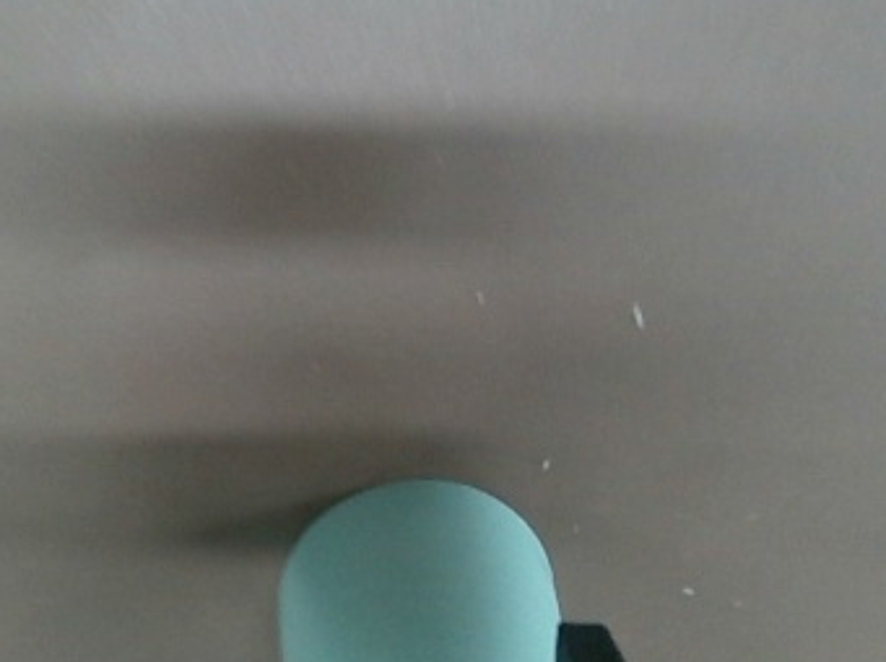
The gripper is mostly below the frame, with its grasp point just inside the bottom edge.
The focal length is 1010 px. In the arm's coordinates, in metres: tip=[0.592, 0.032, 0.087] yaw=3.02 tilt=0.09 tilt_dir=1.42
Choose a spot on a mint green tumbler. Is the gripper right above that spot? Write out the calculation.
Mint green tumbler: pixel (419, 616)
Where the gripper would land: (291, 440)
Offset right in the image ≈ 0.028 m
Offset up in the image ≈ -0.021 m
Image right, in the arm's axes = (cos(yaw), sin(yaw)) = (cos(3.02), sin(3.02)) = (-0.993, 0.121)
Image up, in the arm's axes = (-sin(yaw), cos(yaw)) = (-0.121, -0.993)
Move = offset right × image right + offset up × image up = 0.028 × (-0.993, 0.121) + (-0.021) × (-0.121, -0.993) = (-0.025, 0.024) m
Target = tip + move = (0.592, 0.032) + (-0.025, 0.024) = (0.567, 0.056) m
Length of the move = √((-0.025)² + 0.024²) = 0.035 m
Lined up (within 0.02 m)? 0.035 ≥ 0.02, so no
